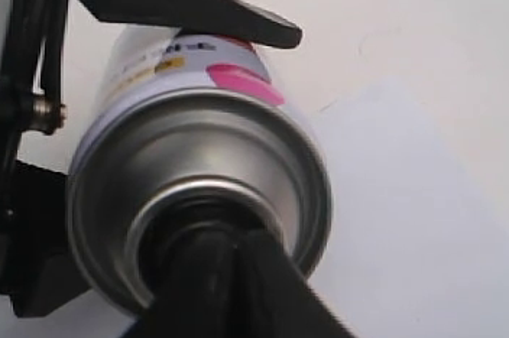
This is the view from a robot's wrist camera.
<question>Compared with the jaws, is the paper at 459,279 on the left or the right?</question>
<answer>The answer is right.</answer>
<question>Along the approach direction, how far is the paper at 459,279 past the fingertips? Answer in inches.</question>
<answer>About 4.4 inches along the axis.</answer>
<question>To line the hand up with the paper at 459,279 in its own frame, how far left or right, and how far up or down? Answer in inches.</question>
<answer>Move the gripper 3.2 inches right and 2.6 inches down.</answer>
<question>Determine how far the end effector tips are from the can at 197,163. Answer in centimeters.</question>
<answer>About 3.5 centimeters straight-line.</answer>
